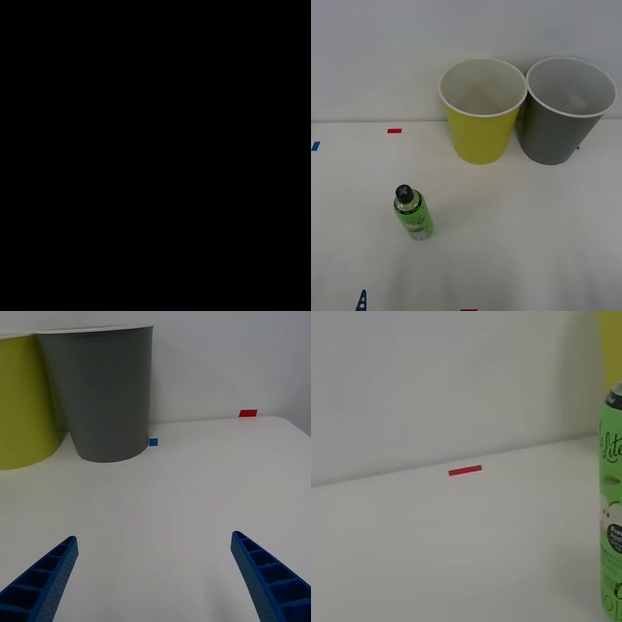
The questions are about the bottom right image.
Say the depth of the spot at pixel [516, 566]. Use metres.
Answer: 0.400
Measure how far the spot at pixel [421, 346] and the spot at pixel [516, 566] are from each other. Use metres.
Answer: 0.326
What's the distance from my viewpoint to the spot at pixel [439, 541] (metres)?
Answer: 0.464
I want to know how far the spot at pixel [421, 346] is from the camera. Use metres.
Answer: 0.596
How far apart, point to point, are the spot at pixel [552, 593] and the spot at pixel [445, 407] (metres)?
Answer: 0.342
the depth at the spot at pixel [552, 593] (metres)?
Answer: 0.356
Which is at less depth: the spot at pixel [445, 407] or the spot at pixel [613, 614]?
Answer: spot at pixel [613, 614]
